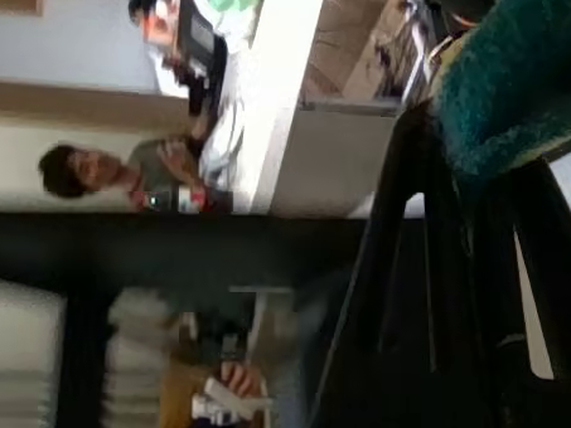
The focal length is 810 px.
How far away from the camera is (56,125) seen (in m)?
3.736

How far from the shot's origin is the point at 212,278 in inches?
9.06

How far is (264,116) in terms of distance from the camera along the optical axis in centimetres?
160.0

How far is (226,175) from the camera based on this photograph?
6.038 ft

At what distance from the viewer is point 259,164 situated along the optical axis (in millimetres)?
1605

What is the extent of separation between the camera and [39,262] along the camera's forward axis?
216 mm

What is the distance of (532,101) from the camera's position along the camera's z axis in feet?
0.310

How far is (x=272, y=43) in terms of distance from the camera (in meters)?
1.508
